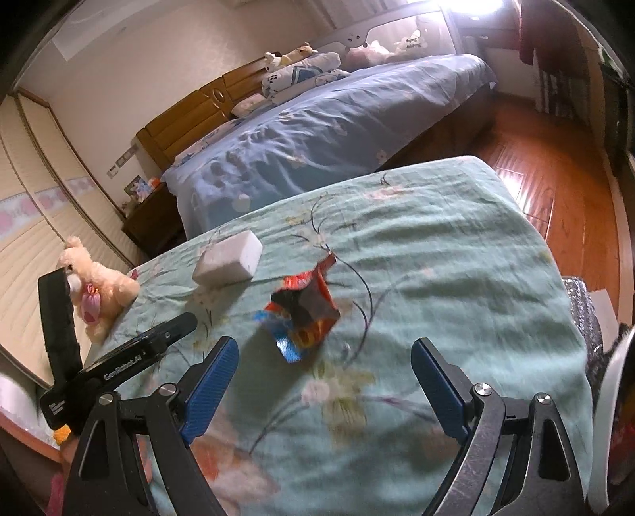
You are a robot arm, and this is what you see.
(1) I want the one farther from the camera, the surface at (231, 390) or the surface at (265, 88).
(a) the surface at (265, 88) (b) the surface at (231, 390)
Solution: (a) the surface at (265, 88)
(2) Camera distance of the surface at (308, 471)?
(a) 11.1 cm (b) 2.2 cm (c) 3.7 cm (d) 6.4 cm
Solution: (a) 11.1 cm
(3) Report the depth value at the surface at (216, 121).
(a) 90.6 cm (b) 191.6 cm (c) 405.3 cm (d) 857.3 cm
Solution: (b) 191.6 cm
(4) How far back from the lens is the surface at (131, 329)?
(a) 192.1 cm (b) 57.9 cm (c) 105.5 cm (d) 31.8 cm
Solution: (d) 31.8 cm
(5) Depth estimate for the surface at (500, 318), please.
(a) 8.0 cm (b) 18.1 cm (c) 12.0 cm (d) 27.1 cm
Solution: (c) 12.0 cm
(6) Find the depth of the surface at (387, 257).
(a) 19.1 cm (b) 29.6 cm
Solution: (a) 19.1 cm
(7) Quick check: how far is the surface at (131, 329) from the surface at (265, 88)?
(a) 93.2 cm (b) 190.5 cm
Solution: (b) 190.5 cm
